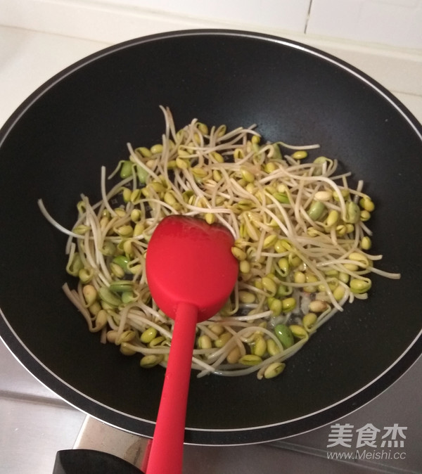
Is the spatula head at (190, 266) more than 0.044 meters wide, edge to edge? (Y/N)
Y
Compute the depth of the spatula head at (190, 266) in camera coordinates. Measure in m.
The camera is 0.478 meters from the spatula head at (190, 266).
